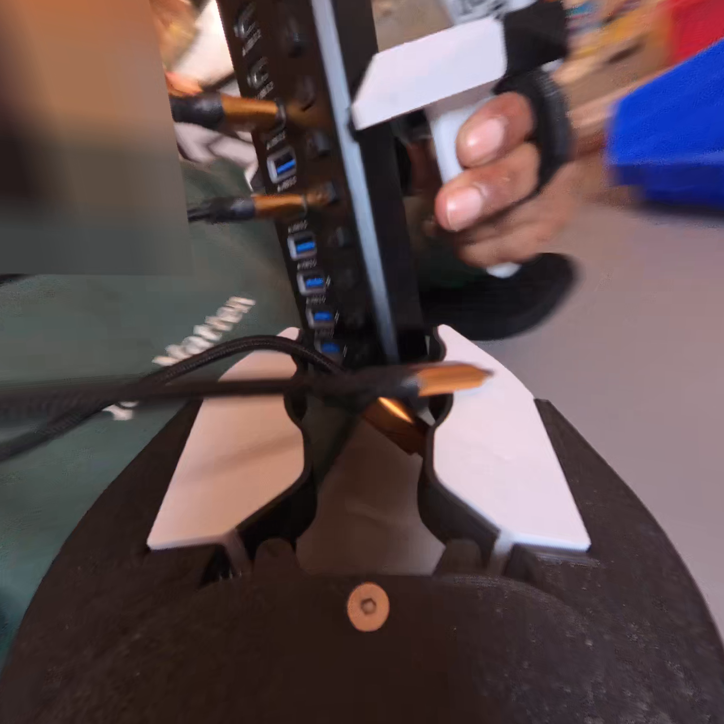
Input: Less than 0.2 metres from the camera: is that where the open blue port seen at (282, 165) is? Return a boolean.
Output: true
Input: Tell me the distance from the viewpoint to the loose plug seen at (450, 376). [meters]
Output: 0.093 metres
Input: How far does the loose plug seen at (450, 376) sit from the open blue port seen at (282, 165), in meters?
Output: 0.089 metres
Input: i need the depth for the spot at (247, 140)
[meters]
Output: 0.467 metres
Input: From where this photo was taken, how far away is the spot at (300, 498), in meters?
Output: 0.072 metres
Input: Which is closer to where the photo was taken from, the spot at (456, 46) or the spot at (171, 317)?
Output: the spot at (456, 46)
